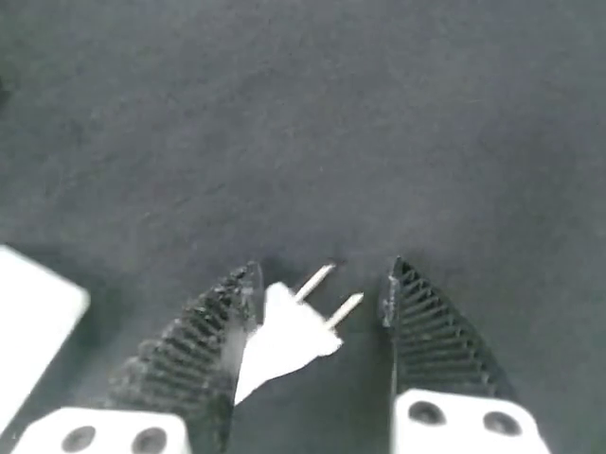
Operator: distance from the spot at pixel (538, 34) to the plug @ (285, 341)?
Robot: 11.6 cm.
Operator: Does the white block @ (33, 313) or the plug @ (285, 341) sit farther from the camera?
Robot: The plug.
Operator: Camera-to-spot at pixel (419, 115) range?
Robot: 12.5 cm.
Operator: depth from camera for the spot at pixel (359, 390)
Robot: 13.5 cm.
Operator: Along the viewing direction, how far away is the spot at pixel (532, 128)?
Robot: 12.9 cm.
